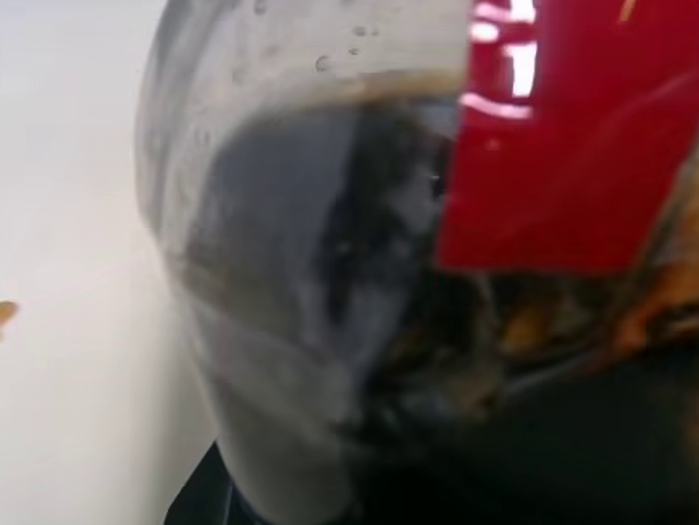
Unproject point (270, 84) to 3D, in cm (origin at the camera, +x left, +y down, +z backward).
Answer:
(1.8, -3.9, -14.4)

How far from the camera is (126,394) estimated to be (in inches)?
7.03

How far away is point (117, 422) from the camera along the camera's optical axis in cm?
17.0

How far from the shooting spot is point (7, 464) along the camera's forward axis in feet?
0.52

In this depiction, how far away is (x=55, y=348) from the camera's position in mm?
193

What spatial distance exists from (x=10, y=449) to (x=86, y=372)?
0.03 meters

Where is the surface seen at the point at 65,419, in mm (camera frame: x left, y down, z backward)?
(78, 43, -171)

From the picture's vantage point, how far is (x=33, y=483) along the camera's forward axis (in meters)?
0.15

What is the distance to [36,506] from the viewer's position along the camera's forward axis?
0.490 ft

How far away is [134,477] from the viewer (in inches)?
6.17

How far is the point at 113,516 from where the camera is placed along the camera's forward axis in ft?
0.49

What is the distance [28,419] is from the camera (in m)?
0.17

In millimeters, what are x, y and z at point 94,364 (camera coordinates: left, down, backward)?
(77, 31, -188)

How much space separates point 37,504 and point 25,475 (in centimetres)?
1.0
